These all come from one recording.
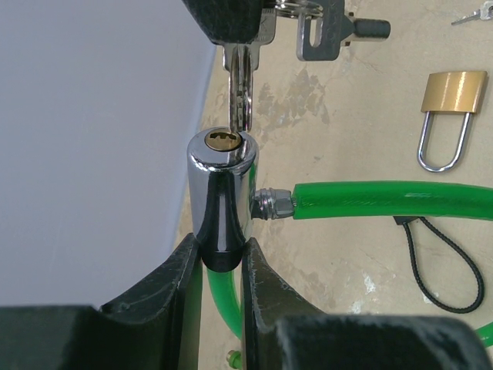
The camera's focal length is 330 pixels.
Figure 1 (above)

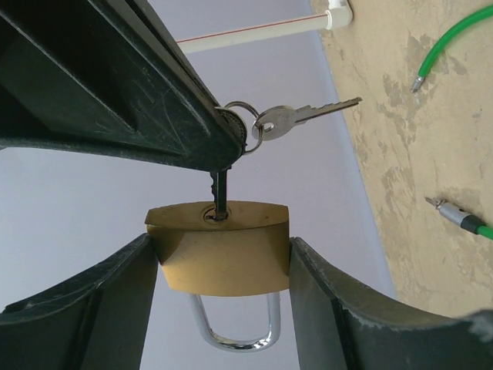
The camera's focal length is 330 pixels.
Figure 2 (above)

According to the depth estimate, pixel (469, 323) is 37 mm from the camera.
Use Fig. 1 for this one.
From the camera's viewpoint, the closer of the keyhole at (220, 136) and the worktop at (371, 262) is the keyhole.
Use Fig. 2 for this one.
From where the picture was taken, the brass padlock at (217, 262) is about 127 mm away.
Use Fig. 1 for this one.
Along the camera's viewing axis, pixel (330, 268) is 462 mm out.
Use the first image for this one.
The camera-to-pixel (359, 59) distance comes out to 479 mm.
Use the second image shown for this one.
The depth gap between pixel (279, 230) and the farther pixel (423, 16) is 320 mm.
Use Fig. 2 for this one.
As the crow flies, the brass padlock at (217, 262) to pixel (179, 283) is 20 mm.
